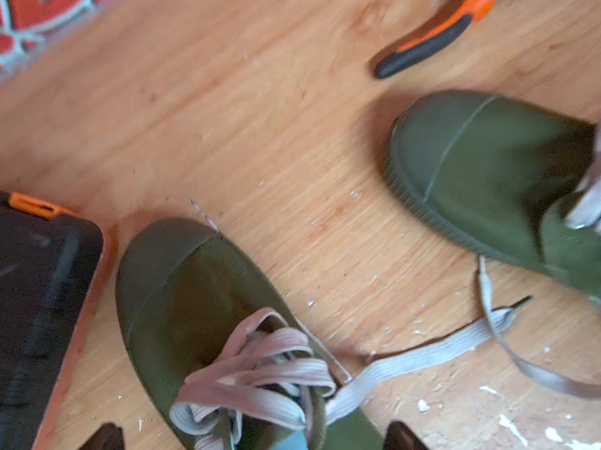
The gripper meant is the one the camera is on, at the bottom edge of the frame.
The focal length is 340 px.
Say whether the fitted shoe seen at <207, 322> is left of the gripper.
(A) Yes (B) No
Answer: A
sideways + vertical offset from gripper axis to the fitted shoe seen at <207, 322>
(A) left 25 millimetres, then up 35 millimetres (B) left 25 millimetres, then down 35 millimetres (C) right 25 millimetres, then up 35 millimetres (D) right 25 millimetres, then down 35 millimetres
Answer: B
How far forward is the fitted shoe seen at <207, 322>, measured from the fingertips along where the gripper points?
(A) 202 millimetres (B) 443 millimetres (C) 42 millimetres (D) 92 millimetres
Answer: D
